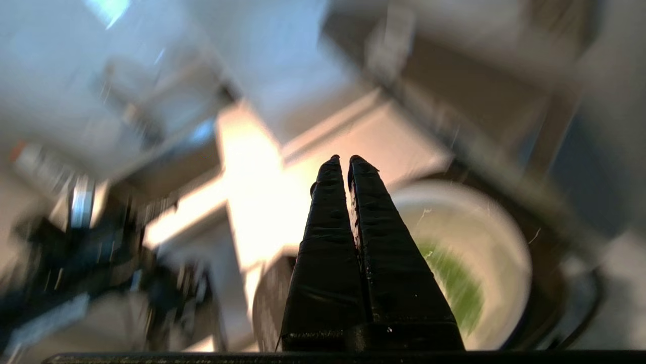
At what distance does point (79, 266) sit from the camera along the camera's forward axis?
0.530 meters

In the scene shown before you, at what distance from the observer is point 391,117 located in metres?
0.862

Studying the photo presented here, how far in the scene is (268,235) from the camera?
763 millimetres

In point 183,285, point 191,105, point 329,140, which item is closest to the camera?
point 183,285

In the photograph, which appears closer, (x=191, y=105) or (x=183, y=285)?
(x=183, y=285)

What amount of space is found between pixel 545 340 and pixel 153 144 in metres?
1.342

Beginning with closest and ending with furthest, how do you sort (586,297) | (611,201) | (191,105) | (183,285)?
(586,297), (611,201), (183,285), (191,105)

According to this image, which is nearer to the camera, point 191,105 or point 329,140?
point 329,140

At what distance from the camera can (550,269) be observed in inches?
13.22

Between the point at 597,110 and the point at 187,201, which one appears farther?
the point at 187,201

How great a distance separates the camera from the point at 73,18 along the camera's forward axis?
3.212 ft

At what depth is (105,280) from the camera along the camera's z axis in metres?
0.557

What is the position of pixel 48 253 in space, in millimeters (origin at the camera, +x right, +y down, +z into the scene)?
(-427, 107, 498)

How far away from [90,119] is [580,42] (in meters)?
1.376

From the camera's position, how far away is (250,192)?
2.877 feet

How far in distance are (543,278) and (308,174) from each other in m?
0.575

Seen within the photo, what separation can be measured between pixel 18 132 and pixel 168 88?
51.4cm

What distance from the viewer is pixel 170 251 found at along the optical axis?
929 mm

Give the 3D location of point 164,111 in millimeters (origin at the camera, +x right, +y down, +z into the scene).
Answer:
(-602, -270, 1217)

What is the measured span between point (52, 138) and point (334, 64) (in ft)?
3.494

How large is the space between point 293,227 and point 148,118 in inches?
32.77

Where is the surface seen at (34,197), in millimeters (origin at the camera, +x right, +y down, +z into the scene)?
(-1004, 49, 1112)

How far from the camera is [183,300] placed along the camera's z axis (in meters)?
0.662
